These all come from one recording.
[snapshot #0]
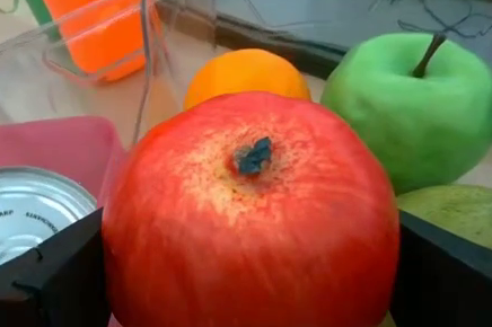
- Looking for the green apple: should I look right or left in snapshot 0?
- Right
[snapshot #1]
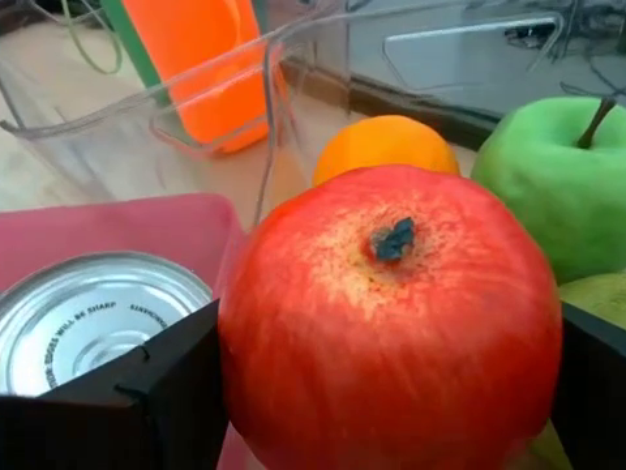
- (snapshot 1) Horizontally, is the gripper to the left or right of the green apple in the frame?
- Left
